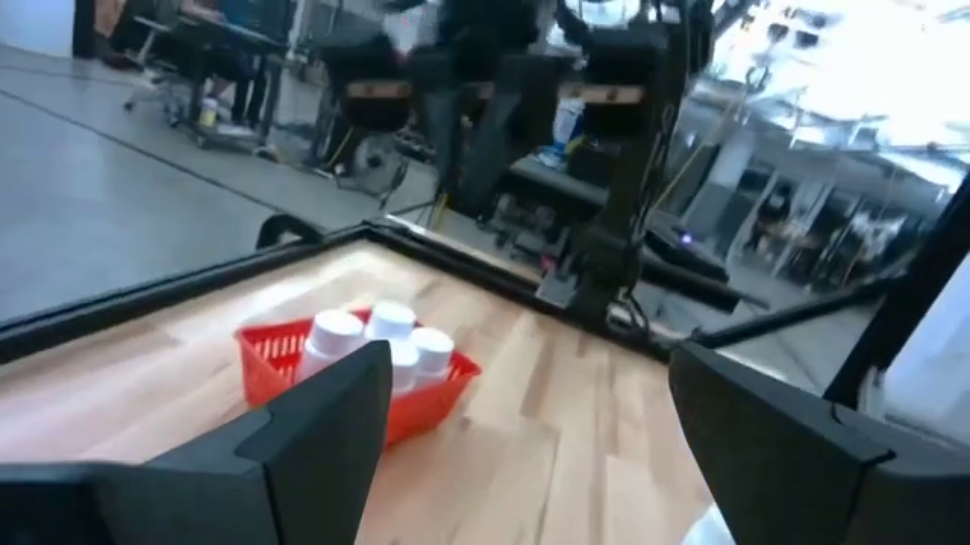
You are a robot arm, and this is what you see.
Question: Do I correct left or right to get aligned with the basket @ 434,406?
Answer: Going by the photo, left.

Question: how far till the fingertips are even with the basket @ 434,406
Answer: 0.221 metres ahead.

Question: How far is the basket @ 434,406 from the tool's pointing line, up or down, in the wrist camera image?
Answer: Offset is 0.164 metres down.

